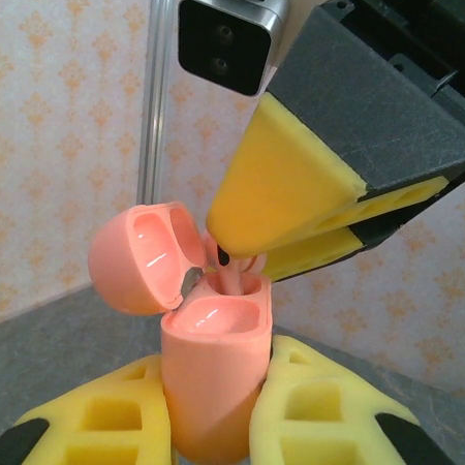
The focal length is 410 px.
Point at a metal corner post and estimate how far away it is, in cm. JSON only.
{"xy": [160, 36], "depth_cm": 82.4}
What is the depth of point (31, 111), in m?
0.653
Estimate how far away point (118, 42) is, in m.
0.768
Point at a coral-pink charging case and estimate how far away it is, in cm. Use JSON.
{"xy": [151, 238], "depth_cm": 8.6}
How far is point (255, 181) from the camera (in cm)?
10.2
